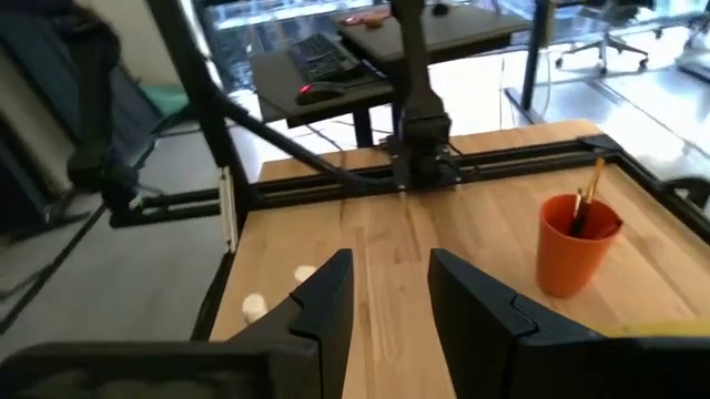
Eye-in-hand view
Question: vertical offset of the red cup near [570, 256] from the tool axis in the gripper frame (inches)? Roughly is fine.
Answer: down 6 in

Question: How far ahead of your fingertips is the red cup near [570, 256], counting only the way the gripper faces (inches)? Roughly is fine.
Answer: approximately 11 in

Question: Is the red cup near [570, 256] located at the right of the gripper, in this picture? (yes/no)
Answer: yes

